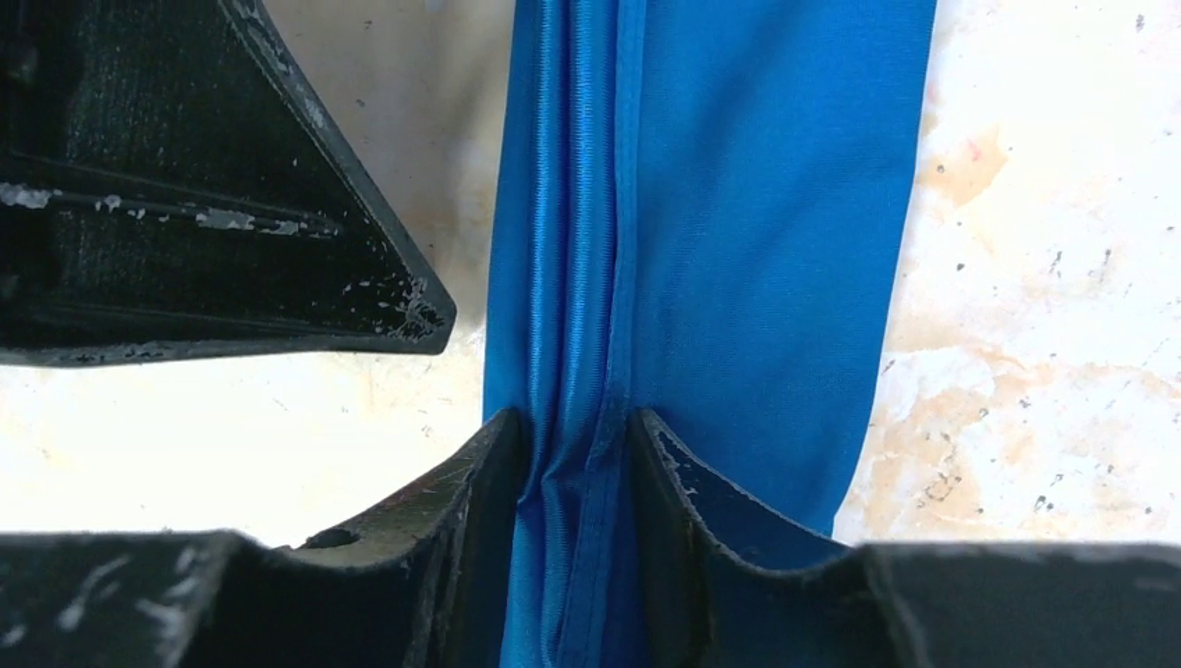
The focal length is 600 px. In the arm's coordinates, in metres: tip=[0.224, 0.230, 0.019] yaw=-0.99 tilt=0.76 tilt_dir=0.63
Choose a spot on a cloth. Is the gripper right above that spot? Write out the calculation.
Cloth: pixel (754, 209)
Spot straight below the gripper: (574, 421)
Offset right in the image ≈ 0.043 m
Offset up in the image ≈ 0.052 m
Image right, in the arm's axes = (cos(yaw), sin(yaw)) = (cos(-0.99), sin(-0.99)) = (0.549, -0.836)
Image up, in the arm's axes = (-sin(yaw), cos(yaw)) = (0.836, 0.549)
Move = offset right × image right + offset up × image up = 0.043 × (0.549, -0.836) + 0.052 × (0.836, 0.549) = (0.067, -0.007) m
New position = tip + move = (0.224, 0.230) + (0.067, -0.007) = (0.291, 0.223) m
Length of the move = √(0.067² + (-0.007)²) = 0.067 m
Lined up (within 0.02 m)? 0.067 ≥ 0.02, so no
